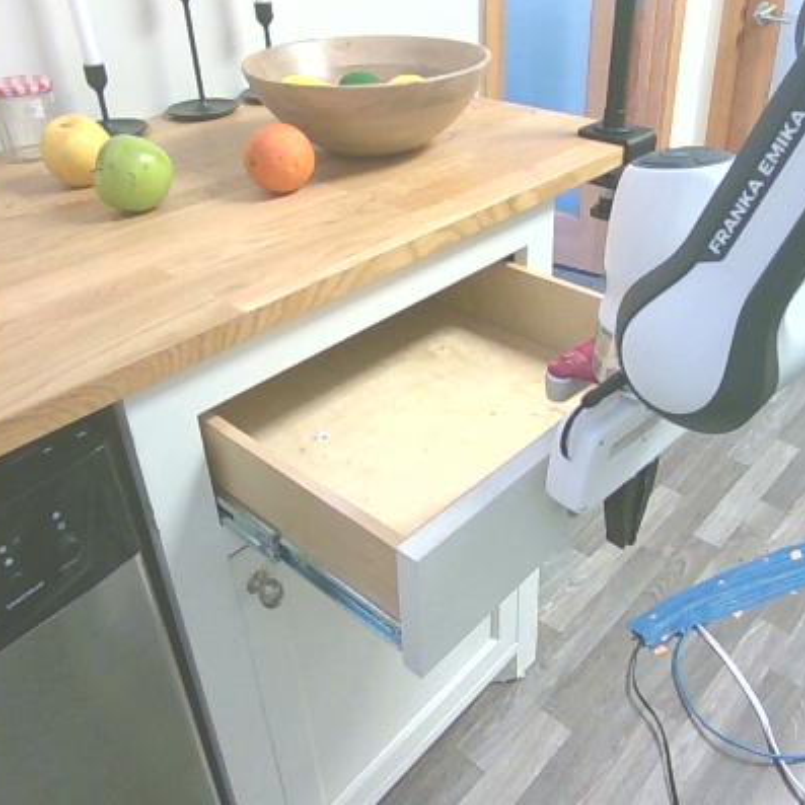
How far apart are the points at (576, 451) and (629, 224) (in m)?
0.163
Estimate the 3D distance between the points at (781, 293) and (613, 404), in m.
0.204
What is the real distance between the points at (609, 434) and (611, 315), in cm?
8.5
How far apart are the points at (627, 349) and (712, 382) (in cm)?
14.1
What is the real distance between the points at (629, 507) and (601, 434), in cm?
13.0
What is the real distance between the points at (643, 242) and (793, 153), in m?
0.154
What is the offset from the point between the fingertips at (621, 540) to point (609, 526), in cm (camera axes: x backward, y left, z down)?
1.2, 1.3, -1.6
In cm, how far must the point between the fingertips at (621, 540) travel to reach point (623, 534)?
2.4
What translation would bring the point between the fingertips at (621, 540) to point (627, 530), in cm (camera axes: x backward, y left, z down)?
2.7, 0.0, -1.6
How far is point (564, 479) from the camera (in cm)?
57.4
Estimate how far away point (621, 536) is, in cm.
67.9
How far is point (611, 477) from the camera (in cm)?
59.3
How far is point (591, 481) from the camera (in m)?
0.570
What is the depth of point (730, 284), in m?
0.415
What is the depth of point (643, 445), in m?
0.616
